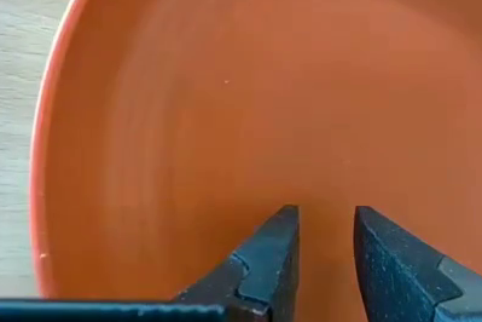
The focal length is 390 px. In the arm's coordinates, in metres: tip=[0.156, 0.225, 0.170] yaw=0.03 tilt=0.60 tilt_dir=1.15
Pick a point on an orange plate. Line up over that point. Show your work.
Orange plate: pixel (419, 75)
Going straight down, the gripper lands at: (307, 225)
Error right in the picture ≈ 0.043 m
Error up in the picture ≈ 0.056 m
Picture right, in the arm's axes = (cos(yaw), sin(yaw)) = (cos(0.03), sin(0.03)) = (1.000, 0.030)
Picture up, in the arm's axes = (-sin(yaw), cos(yaw)) = (-0.030, 1.000)
Move = error right * picture right + error up * picture up = 0.043 * (1.000, 0.030) + 0.056 * (-0.030, 1.000) = (0.041, 0.057) m
Goal = tip + move = (0.156, 0.225) + (0.041, 0.057) = (0.197, 0.282) m
Distance to move = sqrt(0.041^2 + 0.057^2) = 0.070 m
Lined up already (within 0.02 m)? 0.070 >= 0.02, so no
